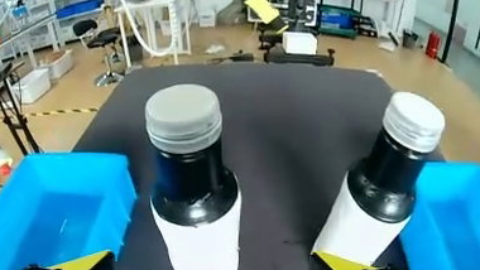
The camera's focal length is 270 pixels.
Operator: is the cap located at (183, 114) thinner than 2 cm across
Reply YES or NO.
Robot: NO
